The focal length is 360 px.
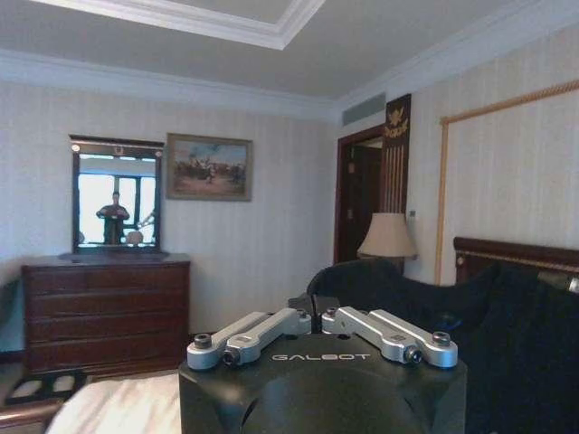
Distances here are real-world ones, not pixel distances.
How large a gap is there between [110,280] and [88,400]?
1625 millimetres

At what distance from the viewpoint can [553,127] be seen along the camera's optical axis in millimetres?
1786

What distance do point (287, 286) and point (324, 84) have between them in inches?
80.75

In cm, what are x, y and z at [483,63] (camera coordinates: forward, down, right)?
(218.4, -97.3, 118.7)

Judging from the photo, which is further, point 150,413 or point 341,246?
point 341,246

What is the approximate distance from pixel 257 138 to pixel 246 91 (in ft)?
1.526

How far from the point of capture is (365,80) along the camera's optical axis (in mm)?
3183

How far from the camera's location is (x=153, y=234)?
325.9 centimetres

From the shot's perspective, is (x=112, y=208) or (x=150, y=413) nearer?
(x=150, y=413)

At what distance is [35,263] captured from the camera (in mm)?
2598

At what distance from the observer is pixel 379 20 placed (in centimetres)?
216.9

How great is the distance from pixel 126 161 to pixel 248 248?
138.5cm

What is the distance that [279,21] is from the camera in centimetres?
244.2

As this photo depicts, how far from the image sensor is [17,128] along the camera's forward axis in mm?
2851

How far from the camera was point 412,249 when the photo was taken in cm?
258.1

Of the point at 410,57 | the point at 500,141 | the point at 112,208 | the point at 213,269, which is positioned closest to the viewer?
the point at 500,141

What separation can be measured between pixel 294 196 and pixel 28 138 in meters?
2.384

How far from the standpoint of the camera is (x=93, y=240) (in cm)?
307.6

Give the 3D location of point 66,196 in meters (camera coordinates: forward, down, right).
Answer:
(3.000, -0.209, -1.900)

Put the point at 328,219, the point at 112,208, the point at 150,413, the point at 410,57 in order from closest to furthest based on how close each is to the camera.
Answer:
the point at 150,413 → the point at 410,57 → the point at 112,208 → the point at 328,219

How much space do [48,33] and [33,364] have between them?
2348 mm

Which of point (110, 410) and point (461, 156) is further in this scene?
point (461, 156)

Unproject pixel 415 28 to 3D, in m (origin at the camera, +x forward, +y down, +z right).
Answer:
(2.255, -1.229, 0.793)
